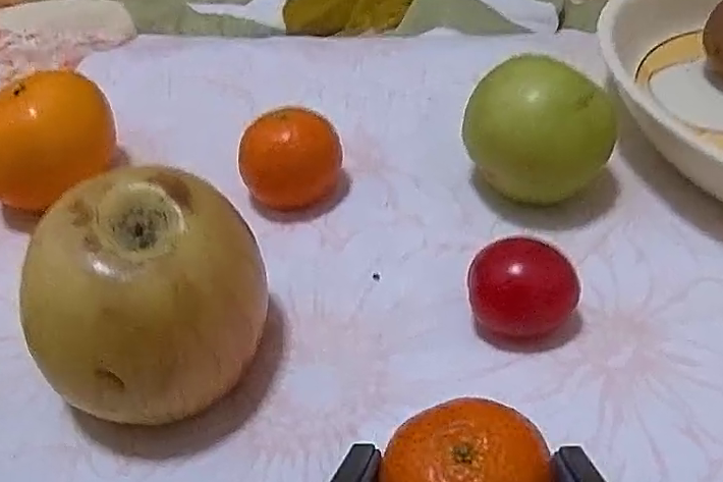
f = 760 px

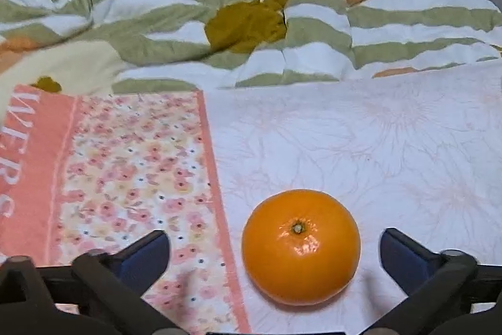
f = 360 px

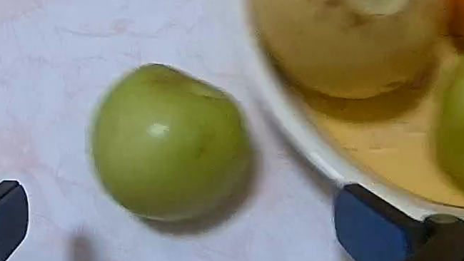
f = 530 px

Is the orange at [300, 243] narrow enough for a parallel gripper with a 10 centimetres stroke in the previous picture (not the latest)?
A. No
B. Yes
B.
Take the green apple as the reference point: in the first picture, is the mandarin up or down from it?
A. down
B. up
A.
